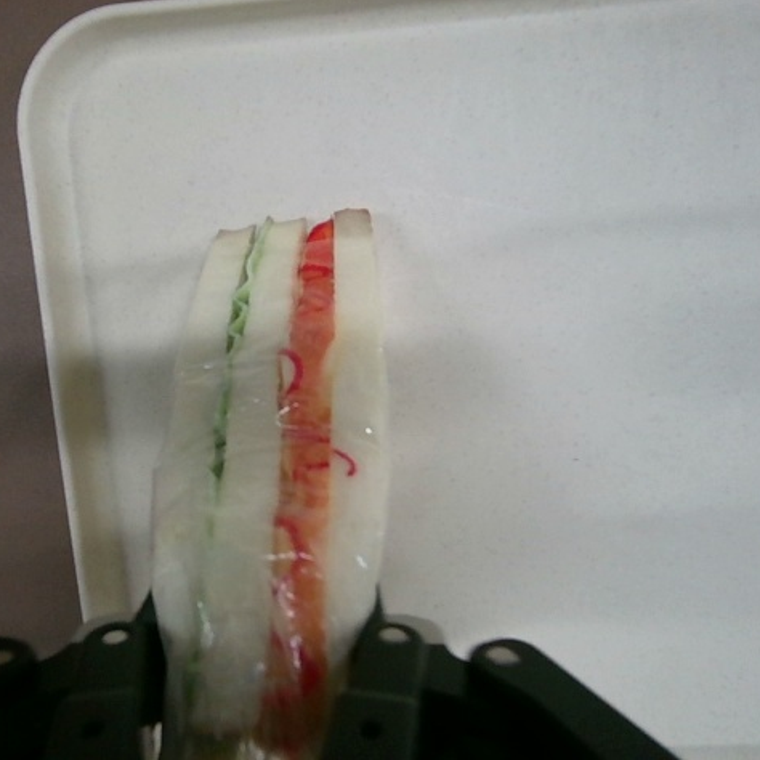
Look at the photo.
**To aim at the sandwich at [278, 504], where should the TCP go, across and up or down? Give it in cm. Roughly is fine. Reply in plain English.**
Move the gripper 0 centimetres right and 4 centimetres up.

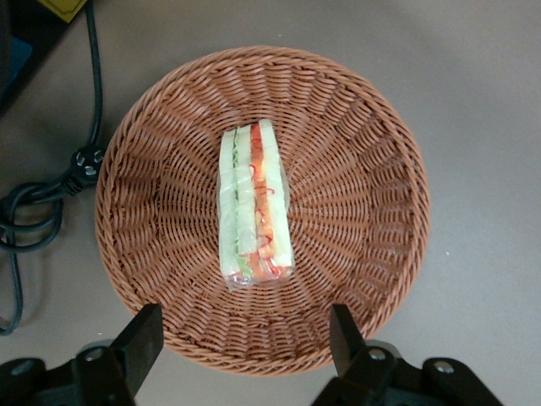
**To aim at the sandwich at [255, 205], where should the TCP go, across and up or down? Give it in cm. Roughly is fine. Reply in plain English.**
Move the gripper 0 centimetres right and 4 centimetres up.

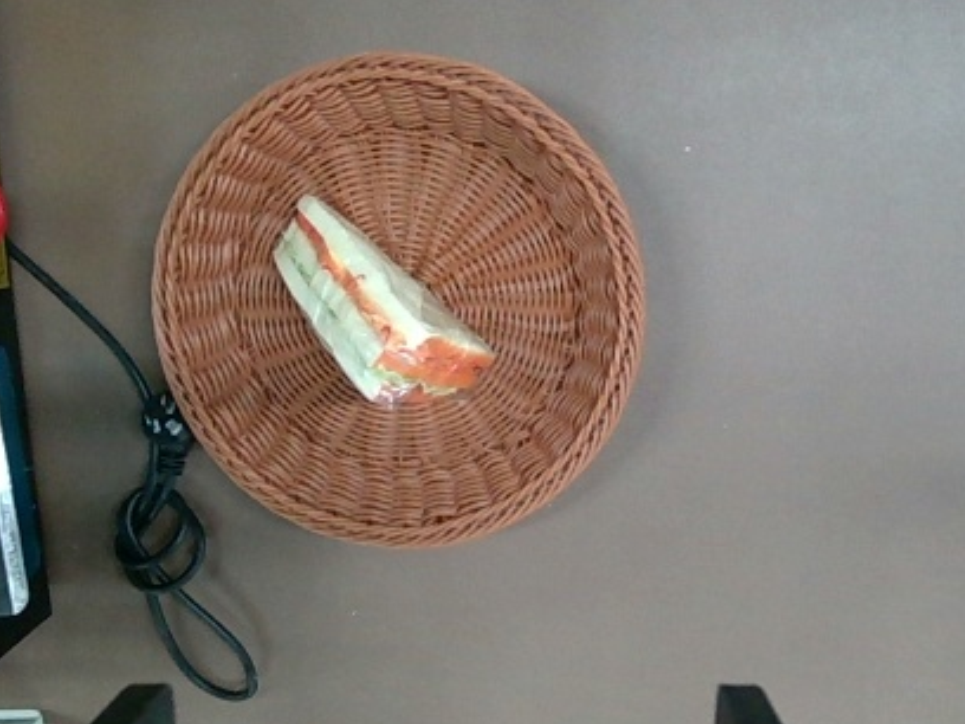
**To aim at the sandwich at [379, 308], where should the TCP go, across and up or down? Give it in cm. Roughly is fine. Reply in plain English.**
Move the gripper 6 centimetres left and 5 centimetres up.

